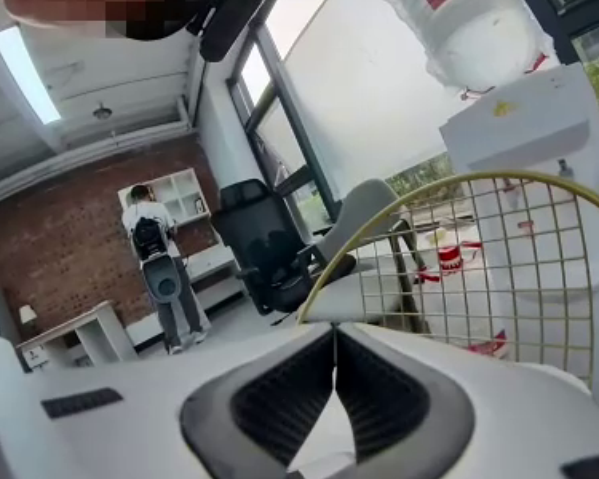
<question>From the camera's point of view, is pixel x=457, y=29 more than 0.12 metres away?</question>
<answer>Yes.</answer>
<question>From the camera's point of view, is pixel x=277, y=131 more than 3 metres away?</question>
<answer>No.</answer>
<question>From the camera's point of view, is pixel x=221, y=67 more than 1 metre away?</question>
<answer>Yes.</answer>
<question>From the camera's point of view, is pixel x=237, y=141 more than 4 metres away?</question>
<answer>No.</answer>
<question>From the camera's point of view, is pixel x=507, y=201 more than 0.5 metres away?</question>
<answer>No.</answer>
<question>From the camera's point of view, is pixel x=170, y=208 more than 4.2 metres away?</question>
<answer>No.</answer>
